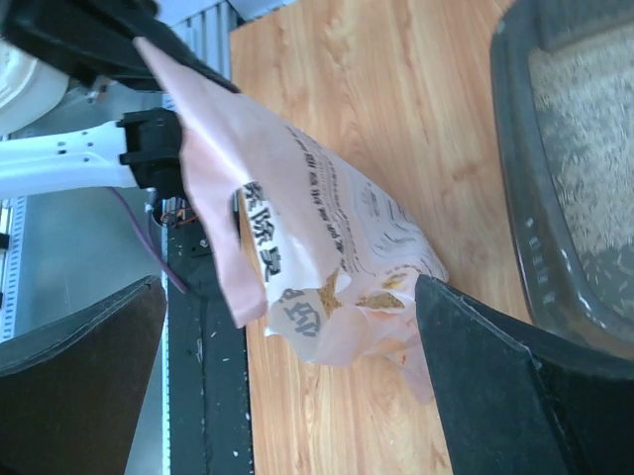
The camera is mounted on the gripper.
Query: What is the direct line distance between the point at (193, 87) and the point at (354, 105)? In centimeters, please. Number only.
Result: 32.5
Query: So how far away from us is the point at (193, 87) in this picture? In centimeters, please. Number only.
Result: 23.5
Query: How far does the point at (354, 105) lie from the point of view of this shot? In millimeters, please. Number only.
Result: 528
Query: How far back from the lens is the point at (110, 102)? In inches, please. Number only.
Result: 28.4
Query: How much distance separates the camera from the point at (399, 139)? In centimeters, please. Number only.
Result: 49.5
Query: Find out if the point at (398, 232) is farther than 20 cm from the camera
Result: yes
